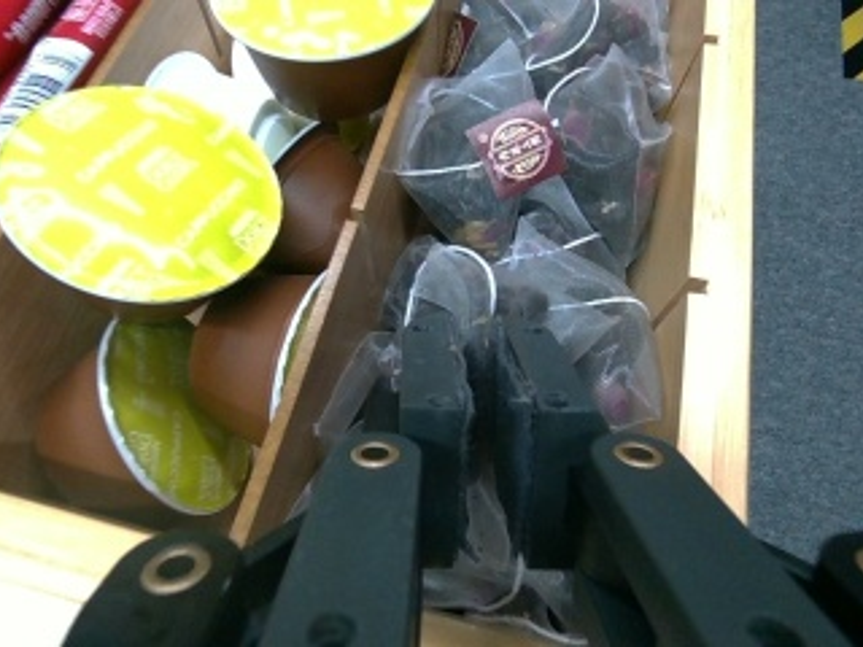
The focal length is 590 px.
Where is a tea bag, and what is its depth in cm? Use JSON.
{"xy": [613, 133], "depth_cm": 13.9}
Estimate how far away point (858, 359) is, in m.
0.858
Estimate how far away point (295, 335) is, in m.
0.124
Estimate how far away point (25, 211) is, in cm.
10.5
